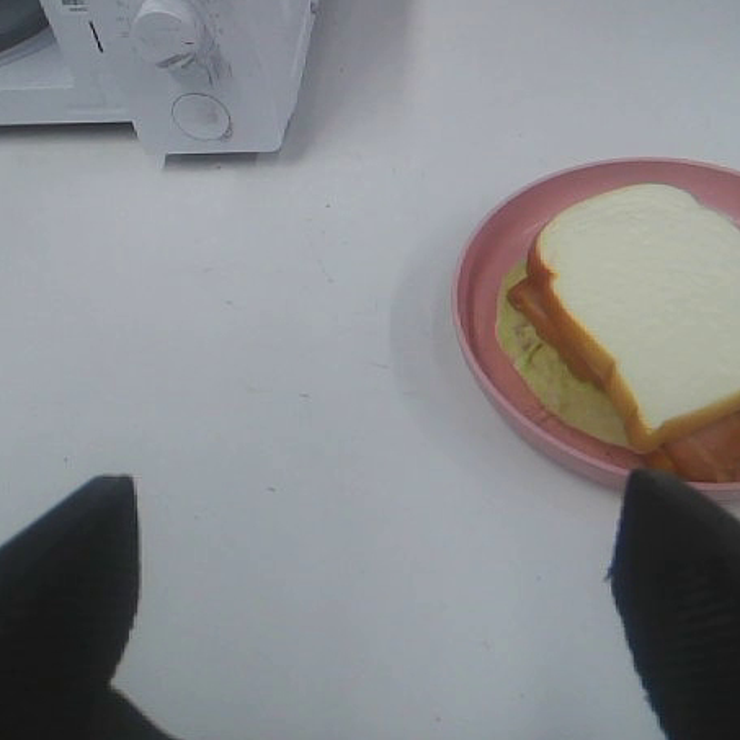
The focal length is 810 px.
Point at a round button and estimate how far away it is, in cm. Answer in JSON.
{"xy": [201, 115], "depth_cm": 50.9}
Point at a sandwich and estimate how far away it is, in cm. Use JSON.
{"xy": [655, 330], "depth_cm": 36.8}
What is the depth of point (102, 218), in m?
0.527
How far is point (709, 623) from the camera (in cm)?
9.4
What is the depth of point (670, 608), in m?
0.103
